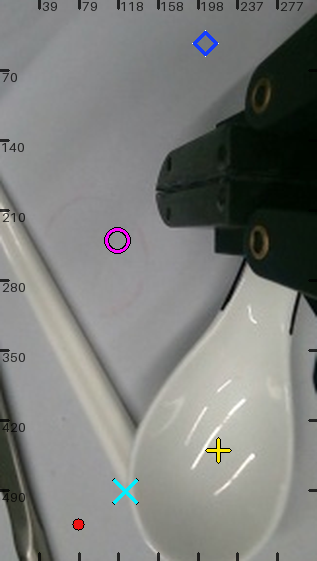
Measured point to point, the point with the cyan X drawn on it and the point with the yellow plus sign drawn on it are 0.060 meters apart.
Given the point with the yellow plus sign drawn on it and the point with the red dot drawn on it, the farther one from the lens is the point with the red dot drawn on it.
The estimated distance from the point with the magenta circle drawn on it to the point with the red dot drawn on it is 0.104 meters.
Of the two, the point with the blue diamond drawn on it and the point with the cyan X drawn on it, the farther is the point with the cyan X drawn on it.
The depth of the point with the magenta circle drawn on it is 0.132 meters.
